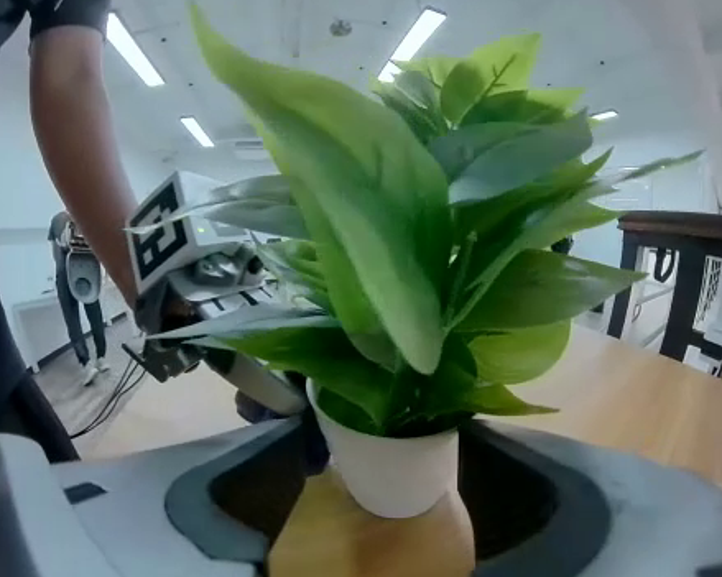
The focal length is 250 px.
In camera coordinates, the spot at x=364, y=83 has a depth of 320.0 cm.
From the viewpoint of this photo, the spot at x=262, y=382 is 16.4 cm away.
Judging by eye, the spot at x=143, y=240 is 17.0 cm from the camera.
Judging by eye, the spot at x=175, y=362 is 18.6 cm from the camera.
The actual distance between the spot at x=175, y=362 and the spot at x=364, y=83 is close to 441.5 cm.
